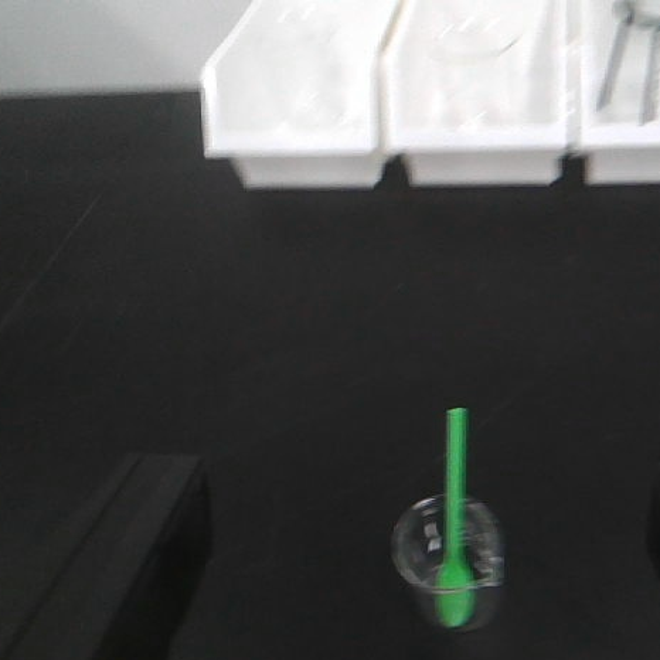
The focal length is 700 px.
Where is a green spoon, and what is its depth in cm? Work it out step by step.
Location: (455, 577)
Edge pixels: (455, 408), (455, 626)
Apparent span = 626 - 408 = 218 px
Real span ~ 11.4 cm
Distance from the camera = focal length * real span / apparent span = 700 * 11.4 / 218 = 36.6 cm
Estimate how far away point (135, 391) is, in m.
0.51
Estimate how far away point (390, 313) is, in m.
0.53
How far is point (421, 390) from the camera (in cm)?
47.6
